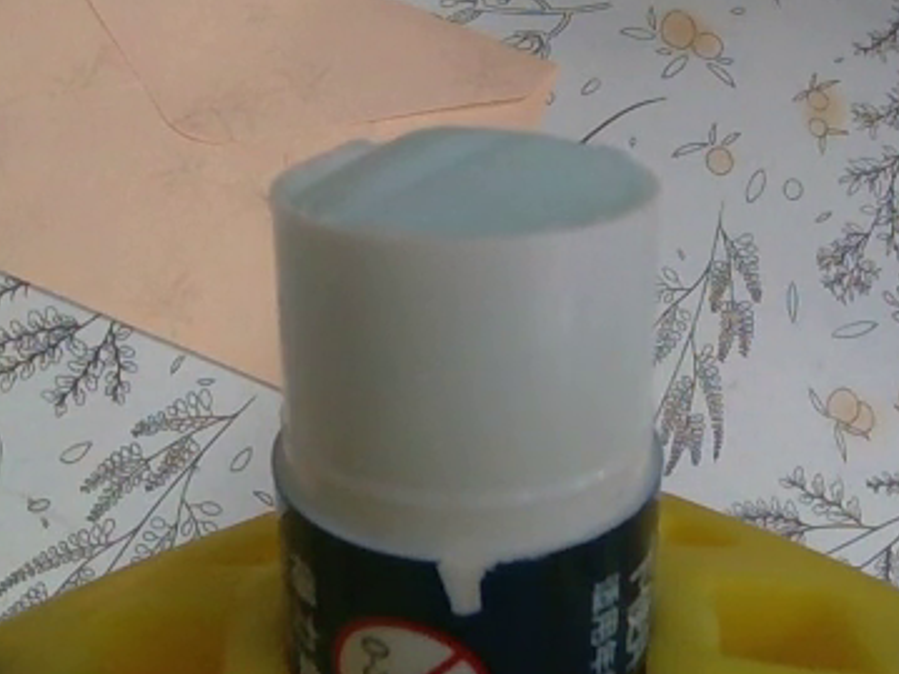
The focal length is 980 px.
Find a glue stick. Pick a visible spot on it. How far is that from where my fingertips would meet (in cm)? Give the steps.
Where the fingertips would meet: pixel (468, 549), depth ~ 9.4 cm
Glue stick: pixel (467, 452), depth ~ 5.0 cm
Forward = object depth - fingertip depth = 5.0 - 9.4 = -4.4 cm
Right of the fingertips ~ -0.1 cm
Down from the fingertips ~ -2.1 cm
Straight-line distance = sqrt(forward**2 + right**2 + down**2) = sqrt((-4.4)**2 + (-0.1)**2 + (-2.1)**2) = 4.9 cm
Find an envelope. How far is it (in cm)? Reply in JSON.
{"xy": [86, 103], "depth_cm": 24.8}
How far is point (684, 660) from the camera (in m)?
0.063
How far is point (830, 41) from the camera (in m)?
0.298
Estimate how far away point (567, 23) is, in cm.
28.4
